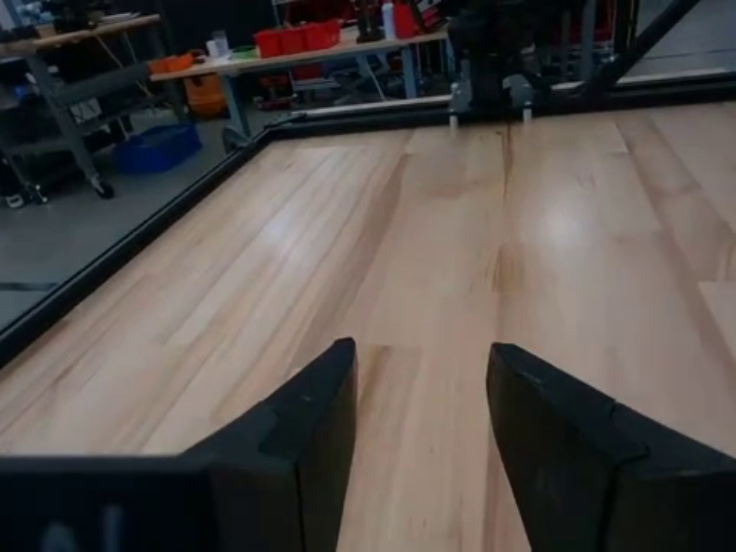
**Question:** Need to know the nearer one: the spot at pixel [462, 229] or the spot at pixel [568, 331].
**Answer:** the spot at pixel [568, 331]

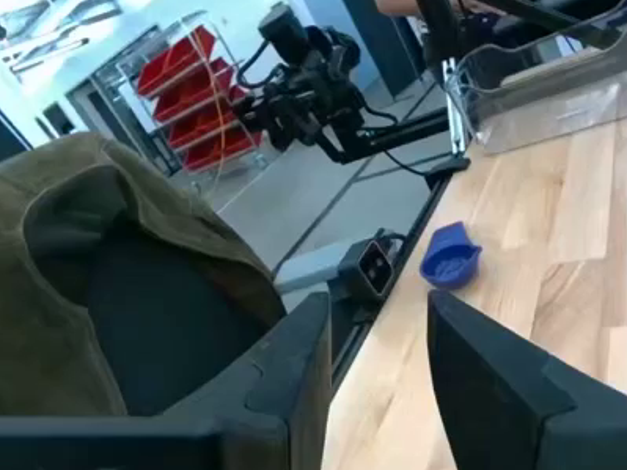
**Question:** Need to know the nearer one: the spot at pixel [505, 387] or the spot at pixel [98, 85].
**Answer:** the spot at pixel [505, 387]

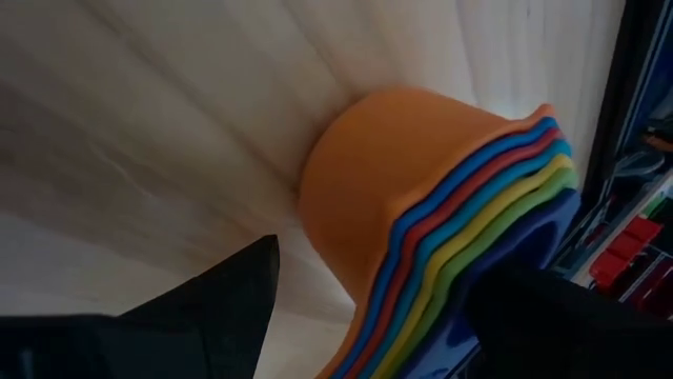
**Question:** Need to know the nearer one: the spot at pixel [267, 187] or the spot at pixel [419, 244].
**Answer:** the spot at pixel [419, 244]

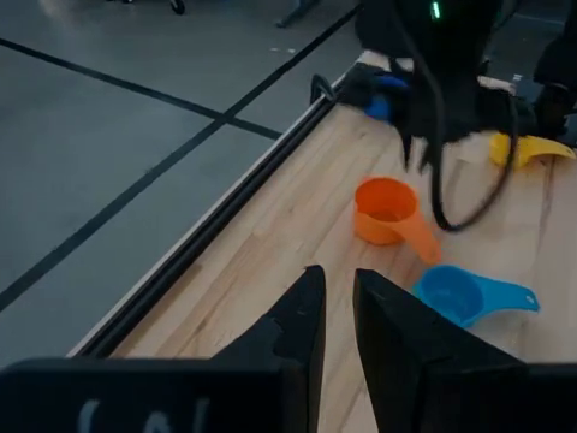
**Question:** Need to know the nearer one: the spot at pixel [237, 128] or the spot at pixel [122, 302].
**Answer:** the spot at pixel [122, 302]

